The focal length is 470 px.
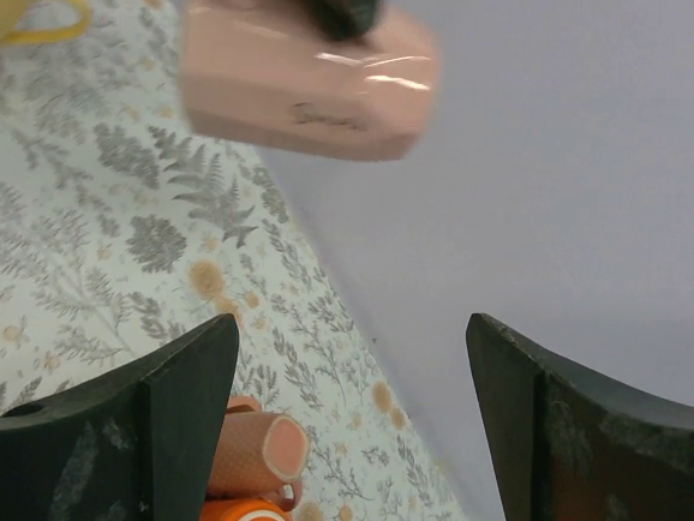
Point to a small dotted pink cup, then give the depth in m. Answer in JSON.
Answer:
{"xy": [259, 451], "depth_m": 0.321}

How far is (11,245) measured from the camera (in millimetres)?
344

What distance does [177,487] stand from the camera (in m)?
0.102

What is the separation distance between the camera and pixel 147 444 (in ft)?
0.289

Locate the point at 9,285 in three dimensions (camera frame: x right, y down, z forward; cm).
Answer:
(-24.0, 1.8, 33.3)

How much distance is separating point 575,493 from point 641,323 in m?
0.500

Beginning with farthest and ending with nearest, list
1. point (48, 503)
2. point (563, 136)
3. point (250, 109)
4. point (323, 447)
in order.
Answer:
1. point (323, 447)
2. point (563, 136)
3. point (250, 109)
4. point (48, 503)

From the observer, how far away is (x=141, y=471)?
8.6cm

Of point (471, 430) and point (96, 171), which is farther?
point (471, 430)

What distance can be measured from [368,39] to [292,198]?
440 mm

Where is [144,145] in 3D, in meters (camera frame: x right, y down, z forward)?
(-0.202, -0.114, 0.471)

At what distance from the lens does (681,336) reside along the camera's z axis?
47.8 centimetres

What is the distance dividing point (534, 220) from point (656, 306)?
0.499ft

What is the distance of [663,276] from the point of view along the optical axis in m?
0.466

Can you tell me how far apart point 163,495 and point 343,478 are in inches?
18.25

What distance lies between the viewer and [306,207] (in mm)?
622

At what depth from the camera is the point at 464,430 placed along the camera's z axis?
0.644 m

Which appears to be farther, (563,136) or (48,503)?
(563,136)
